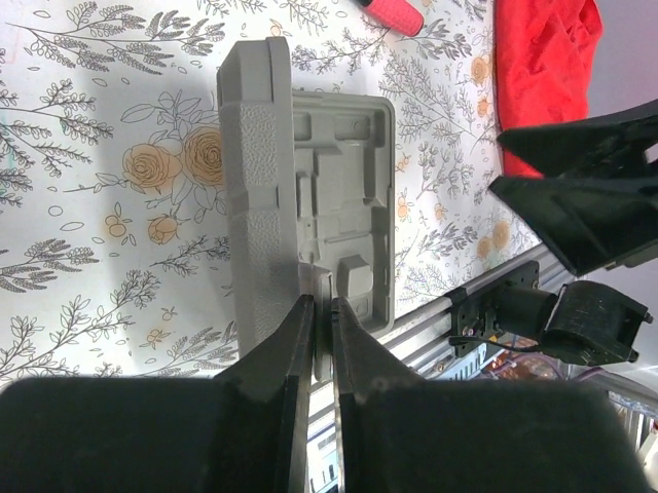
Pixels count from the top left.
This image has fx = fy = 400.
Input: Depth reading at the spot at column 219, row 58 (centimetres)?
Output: 25.6
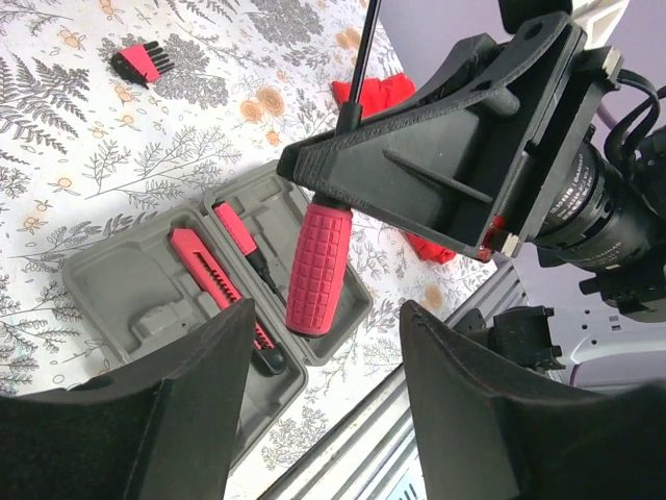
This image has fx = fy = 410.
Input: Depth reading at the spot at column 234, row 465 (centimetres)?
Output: 32.2
